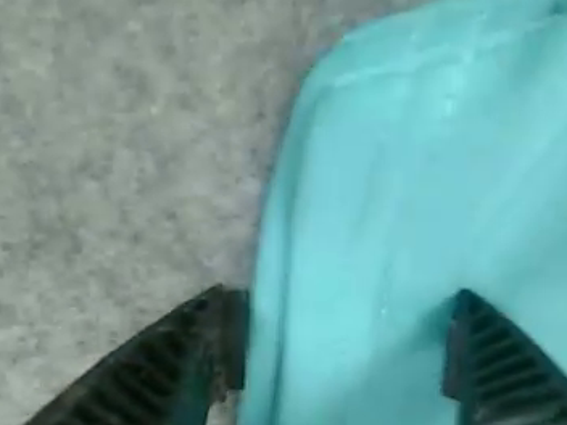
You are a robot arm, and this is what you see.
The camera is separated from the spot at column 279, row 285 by 11.7 centimeters.
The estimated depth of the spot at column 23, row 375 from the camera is 12.3 centimeters.
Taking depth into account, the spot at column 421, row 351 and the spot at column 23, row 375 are 6.7 centimeters apart.
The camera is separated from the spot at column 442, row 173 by 10.9 centimeters.
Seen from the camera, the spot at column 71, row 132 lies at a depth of 10.3 centimeters.
